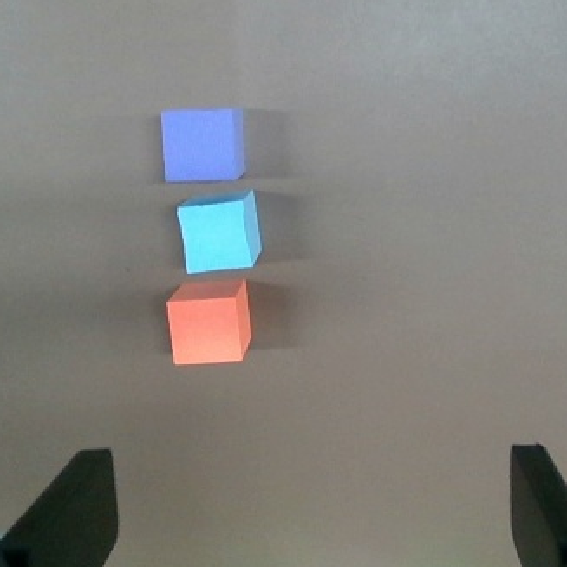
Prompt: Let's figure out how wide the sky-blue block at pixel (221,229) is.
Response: 0.067 metres

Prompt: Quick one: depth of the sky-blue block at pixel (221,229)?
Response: 0.575 metres

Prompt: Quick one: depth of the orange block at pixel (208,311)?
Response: 0.593 metres

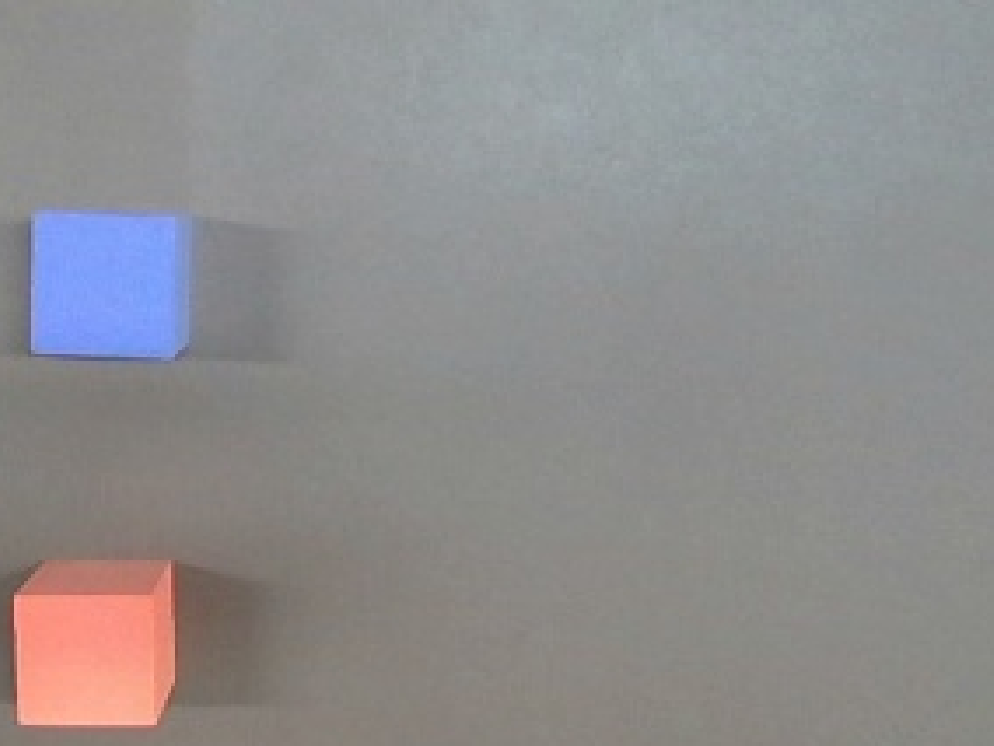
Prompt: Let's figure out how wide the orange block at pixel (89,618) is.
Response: 0.067 metres

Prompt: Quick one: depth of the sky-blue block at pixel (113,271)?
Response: 0.566 metres

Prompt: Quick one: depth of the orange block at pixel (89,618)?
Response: 0.592 metres

